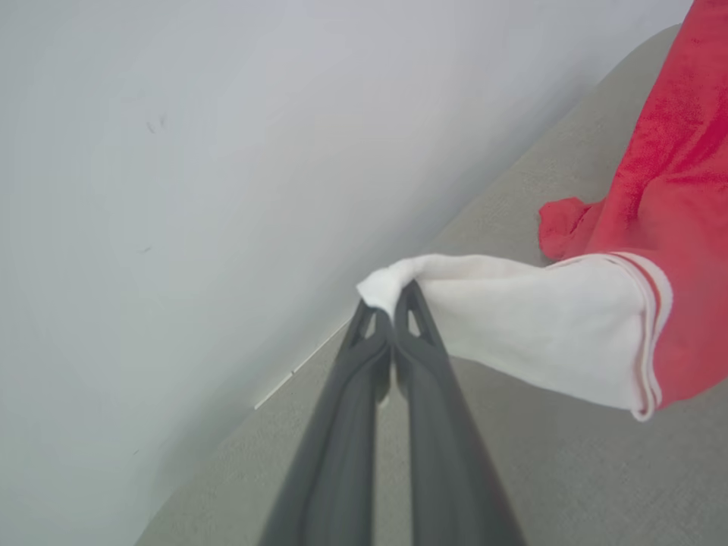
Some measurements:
distance from camera to the spot at pixel [485, 37]: 46cm
depth of the pale grey wall @ [155, 189]: 41cm
lens-to-spot at pixel [619, 450] distance: 27cm
depth of the spot at pixel [331, 255]: 57cm
which nearer the spot at pixel [617, 326] or the spot at pixel [117, 465]: the spot at pixel [617, 326]
lens-to-spot at pixel [558, 212] distance: 41cm
the pale grey wall @ [155, 189]–the spot at pixel [617, 326] distance: 43cm
depth to the spot at pixel [271, 125]: 42cm
